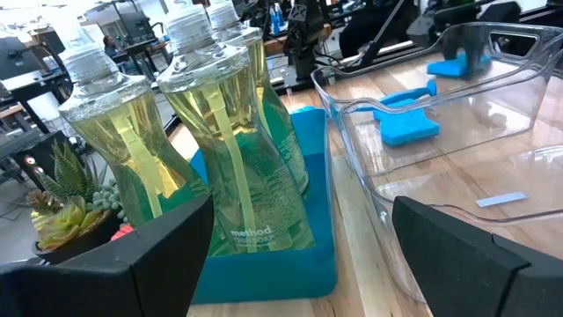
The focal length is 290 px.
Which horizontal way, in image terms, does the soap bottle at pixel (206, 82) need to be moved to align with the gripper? right
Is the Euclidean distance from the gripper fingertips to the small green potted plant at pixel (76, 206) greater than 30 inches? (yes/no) No.
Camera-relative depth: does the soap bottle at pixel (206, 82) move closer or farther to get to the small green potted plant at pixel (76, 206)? farther
